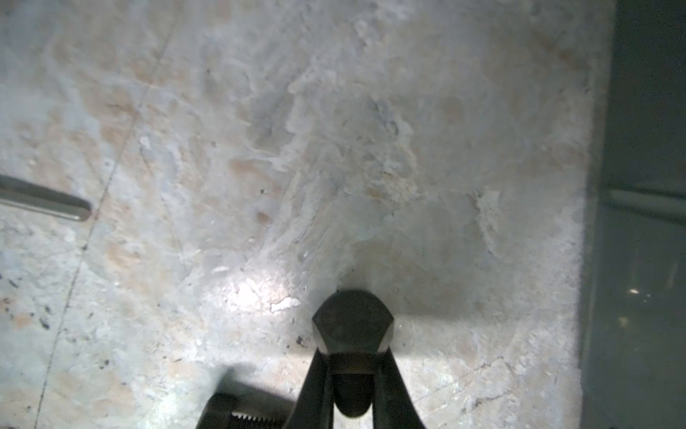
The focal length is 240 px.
### Is the spot at (x=493, y=380) or is the spot at (x=627, y=345) the farther one from the camera?
the spot at (x=493, y=380)

### Need the closer of the spot at (x=389, y=378) and the spot at (x=332, y=293) to the camera.
the spot at (x=389, y=378)

### depth from camera for the spot at (x=298, y=240)
0.088 metres

